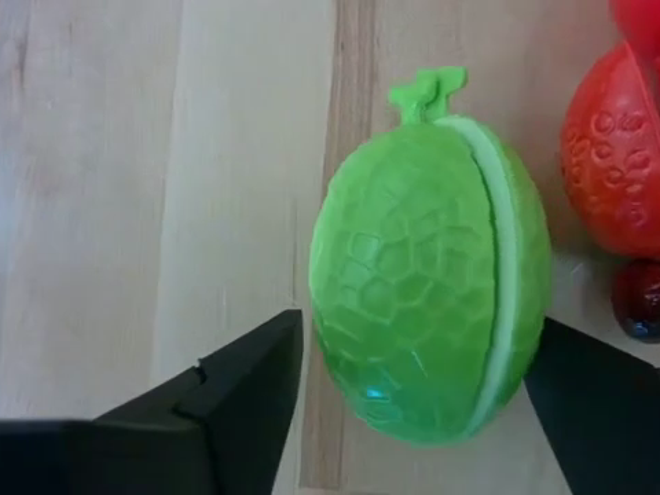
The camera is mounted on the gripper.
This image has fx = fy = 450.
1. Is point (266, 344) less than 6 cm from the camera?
Nope
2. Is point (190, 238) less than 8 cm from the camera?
Nope
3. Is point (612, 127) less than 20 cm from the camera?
Yep
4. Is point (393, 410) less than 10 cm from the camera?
Yep
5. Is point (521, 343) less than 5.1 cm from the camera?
Nope
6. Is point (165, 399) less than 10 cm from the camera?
Yep
